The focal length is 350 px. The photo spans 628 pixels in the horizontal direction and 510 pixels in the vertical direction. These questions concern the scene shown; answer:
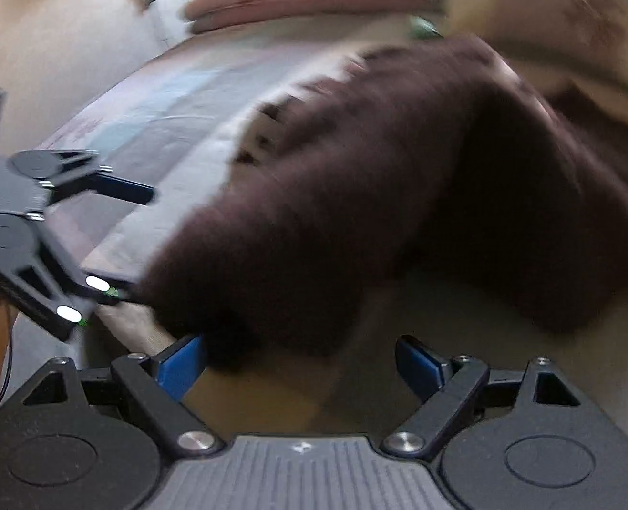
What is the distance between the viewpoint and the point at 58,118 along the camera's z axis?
1.335m

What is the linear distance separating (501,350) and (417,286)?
0.064m

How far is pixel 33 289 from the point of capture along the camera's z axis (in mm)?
118

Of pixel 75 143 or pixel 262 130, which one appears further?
pixel 75 143

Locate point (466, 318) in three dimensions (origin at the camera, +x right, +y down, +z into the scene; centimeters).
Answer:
(8.4, 3.5, 18.4)

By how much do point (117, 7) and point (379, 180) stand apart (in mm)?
2136

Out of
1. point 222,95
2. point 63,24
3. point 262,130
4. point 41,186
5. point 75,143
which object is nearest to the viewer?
point 41,186

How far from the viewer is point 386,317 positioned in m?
0.197

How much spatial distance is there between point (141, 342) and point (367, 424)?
0.565 ft

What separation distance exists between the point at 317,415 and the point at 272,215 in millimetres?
103

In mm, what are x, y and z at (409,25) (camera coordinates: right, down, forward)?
(183, -432, 558)

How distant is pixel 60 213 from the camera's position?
0.407 meters

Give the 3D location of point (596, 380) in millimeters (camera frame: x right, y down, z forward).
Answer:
(151, 66, 139)

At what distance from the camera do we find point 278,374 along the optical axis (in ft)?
0.630

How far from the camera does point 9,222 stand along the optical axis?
0.398ft

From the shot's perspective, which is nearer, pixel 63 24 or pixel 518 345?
pixel 518 345

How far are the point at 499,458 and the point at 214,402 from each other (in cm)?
17.5

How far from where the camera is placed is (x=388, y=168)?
15.5 centimetres

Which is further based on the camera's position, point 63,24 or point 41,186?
point 63,24

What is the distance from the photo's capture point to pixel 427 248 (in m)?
0.211

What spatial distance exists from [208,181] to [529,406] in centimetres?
33.6

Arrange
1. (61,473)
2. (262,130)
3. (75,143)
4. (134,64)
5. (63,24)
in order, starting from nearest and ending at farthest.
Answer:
(61,473), (262,130), (75,143), (63,24), (134,64)

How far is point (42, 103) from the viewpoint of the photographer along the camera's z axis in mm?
1247
